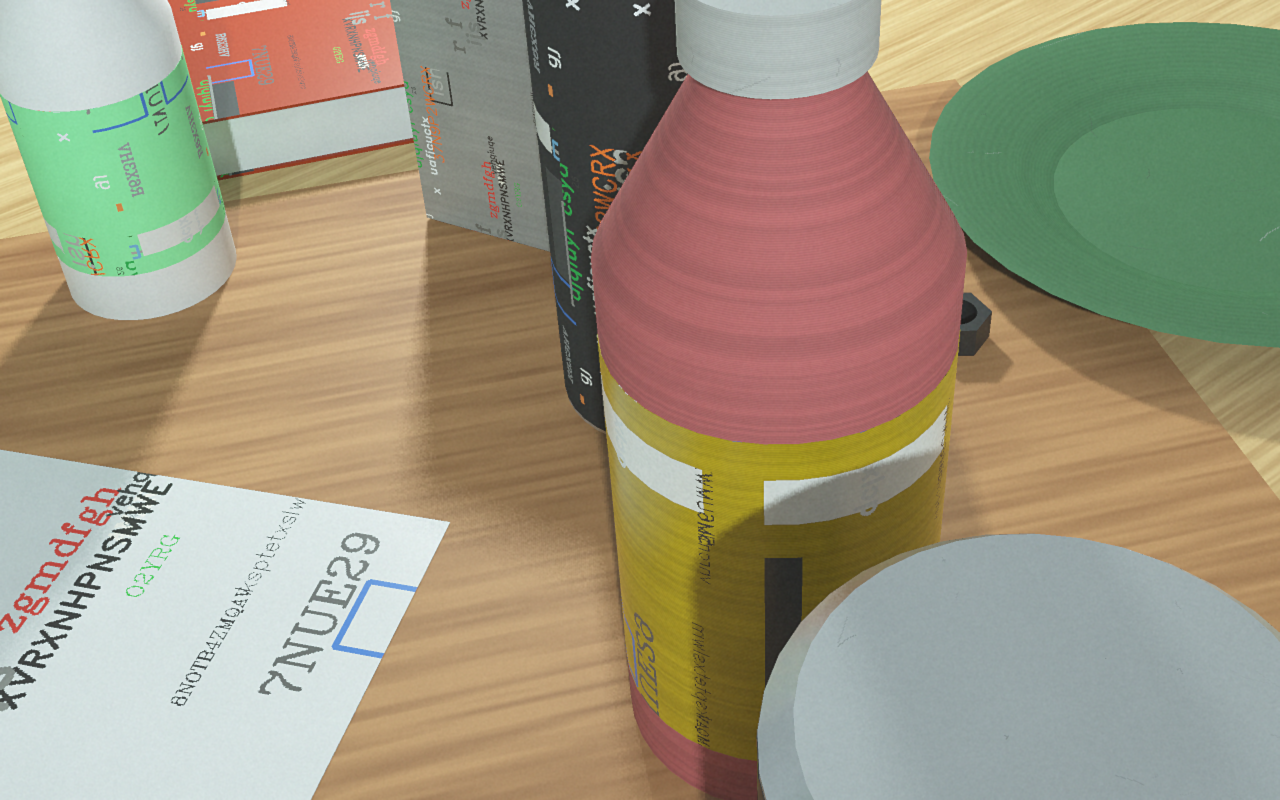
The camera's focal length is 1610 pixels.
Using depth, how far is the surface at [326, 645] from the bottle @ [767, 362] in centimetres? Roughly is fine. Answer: approx. 15 centimetres
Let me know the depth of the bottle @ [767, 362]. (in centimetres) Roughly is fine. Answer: approx. 24 centimetres
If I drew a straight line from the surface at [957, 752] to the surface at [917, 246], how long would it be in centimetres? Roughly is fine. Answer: approx. 9 centimetres
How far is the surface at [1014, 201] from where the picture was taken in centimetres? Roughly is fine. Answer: approx. 45 centimetres
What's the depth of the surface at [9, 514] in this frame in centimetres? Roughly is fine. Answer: approx. 39 centimetres
